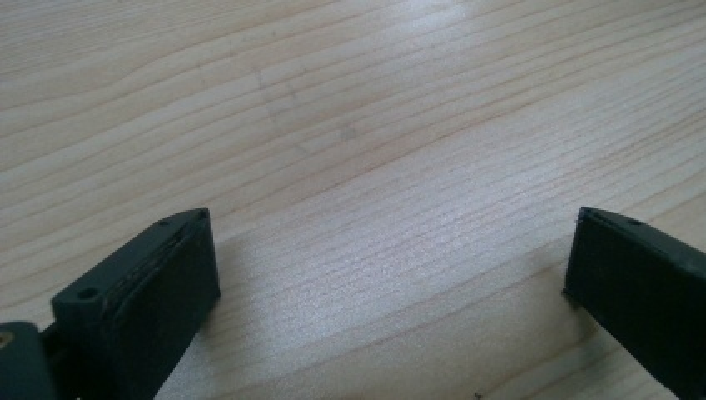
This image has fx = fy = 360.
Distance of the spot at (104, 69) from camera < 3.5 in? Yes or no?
no
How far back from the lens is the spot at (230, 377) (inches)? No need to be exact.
3
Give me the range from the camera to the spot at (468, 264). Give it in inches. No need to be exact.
4
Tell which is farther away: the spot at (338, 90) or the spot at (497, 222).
spot at (338, 90)
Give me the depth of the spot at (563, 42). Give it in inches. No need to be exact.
5
